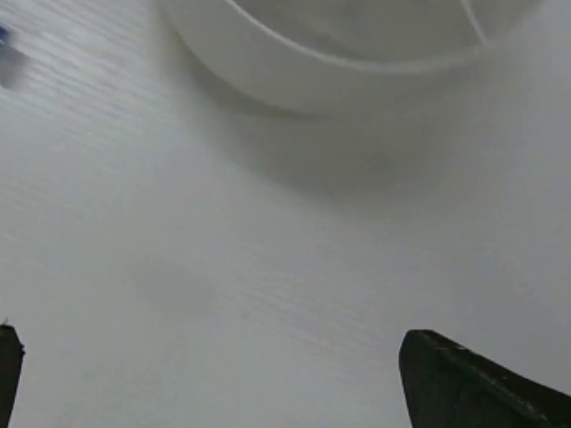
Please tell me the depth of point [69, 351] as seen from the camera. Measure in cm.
26.7 cm
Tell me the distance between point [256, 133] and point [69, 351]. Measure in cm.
12.7 cm
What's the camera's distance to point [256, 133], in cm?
29.4 cm
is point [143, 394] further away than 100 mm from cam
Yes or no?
Yes
